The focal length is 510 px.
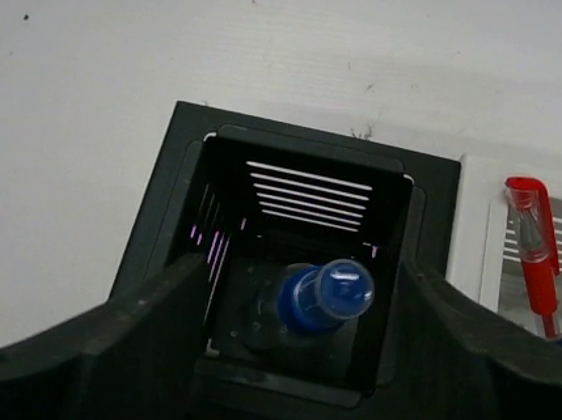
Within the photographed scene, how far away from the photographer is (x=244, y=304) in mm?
274

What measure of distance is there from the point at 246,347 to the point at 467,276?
13.6 cm

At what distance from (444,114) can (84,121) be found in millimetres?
232

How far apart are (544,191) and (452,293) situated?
0.08 meters

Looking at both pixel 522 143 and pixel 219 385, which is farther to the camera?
pixel 522 143

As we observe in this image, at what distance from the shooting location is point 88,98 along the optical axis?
1.121 ft

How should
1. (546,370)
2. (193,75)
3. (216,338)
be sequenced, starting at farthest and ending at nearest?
1. (193,75)
2. (216,338)
3. (546,370)

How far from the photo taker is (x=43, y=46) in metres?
0.36

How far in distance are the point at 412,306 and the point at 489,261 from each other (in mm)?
50

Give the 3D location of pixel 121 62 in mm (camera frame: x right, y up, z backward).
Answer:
(-106, 99, -349)

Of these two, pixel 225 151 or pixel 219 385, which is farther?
pixel 225 151

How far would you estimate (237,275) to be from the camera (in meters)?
0.28

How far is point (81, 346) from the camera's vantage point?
0.08 m

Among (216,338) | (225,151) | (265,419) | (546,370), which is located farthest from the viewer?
(216,338)

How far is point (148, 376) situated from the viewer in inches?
4.15

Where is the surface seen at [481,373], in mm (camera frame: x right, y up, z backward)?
(30, -25, -75)

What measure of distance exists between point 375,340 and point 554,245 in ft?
0.24

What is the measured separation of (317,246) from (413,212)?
0.360 ft

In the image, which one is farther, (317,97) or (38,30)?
(38,30)

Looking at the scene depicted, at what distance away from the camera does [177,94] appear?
339 mm

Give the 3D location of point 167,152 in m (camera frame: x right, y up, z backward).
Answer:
(-0.040, 0.020, -0.186)

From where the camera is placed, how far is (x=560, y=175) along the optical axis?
0.17 meters

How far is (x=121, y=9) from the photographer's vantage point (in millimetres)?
362
